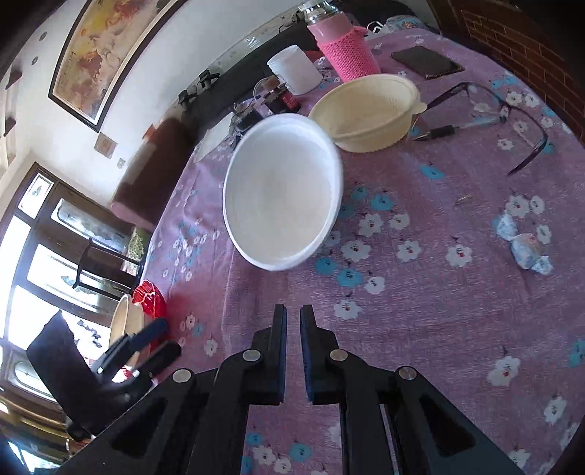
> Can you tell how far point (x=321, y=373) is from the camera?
72 mm
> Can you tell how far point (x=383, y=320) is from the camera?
157 mm
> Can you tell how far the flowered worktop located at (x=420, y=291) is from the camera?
148 mm
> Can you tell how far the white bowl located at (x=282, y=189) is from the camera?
224 mm
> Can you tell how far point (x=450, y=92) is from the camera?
166 mm
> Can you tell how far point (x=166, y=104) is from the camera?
1449 mm
